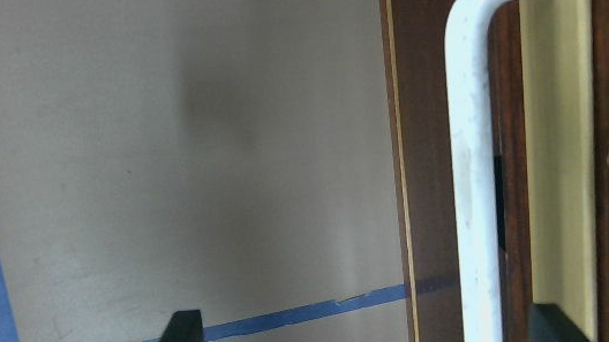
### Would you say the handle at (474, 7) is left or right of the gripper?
Right, I think.

